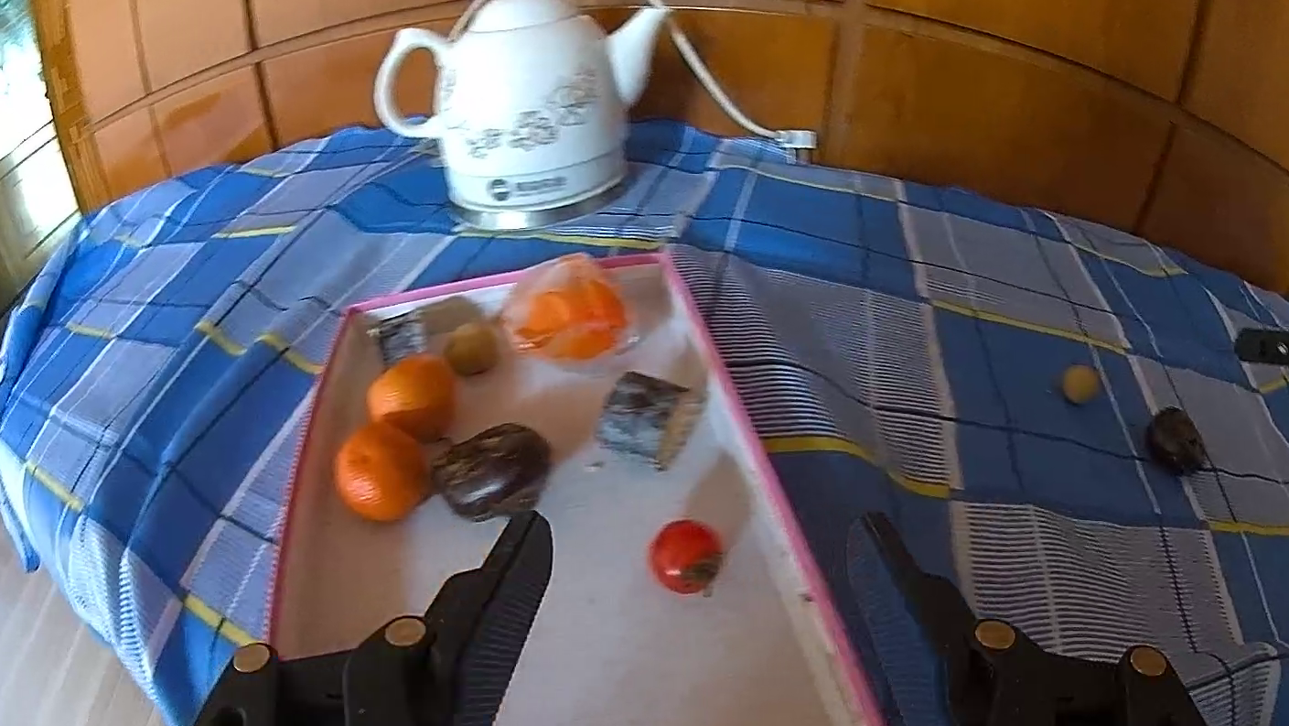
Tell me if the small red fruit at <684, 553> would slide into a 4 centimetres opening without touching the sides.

Yes.

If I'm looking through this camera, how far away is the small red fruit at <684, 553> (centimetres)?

Approx. 18.0 centimetres.

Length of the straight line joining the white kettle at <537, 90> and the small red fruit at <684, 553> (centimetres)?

Approx. 31.4 centimetres.

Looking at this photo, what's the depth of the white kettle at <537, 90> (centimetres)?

Approx. 33.8 centimetres.

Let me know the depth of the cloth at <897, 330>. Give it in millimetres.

Approx. 324 millimetres.

